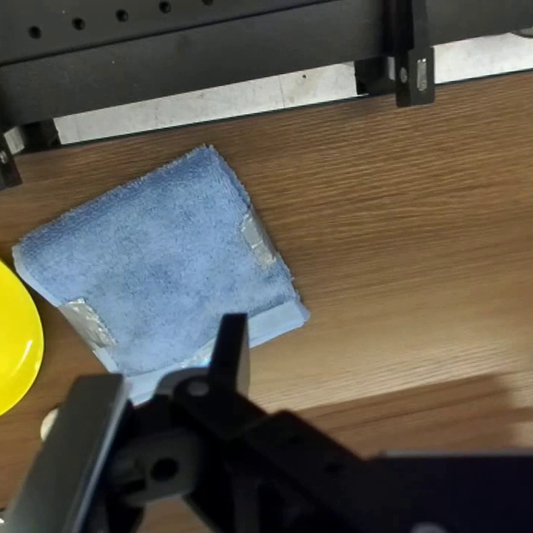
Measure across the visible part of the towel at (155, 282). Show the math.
Actual span ≈ 15.9 cm
Edges: (72, 324), (263, 230)
Apparent span = √((263 − 72)² + (324 − 230)²) = 213 px
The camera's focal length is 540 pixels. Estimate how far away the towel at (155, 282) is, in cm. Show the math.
Distance from the camera = focal length × actual span ÷ apparent span = 540 × 15.9 ÷ 213 = 40.3 cm
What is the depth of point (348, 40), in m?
0.349
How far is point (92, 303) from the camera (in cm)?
39.5
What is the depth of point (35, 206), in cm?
38.7
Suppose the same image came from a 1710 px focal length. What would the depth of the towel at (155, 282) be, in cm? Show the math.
Distance from the camera = focal length × actual span ÷ apparent span = 1710 × 15.9 ÷ 213 = 127.6 cm
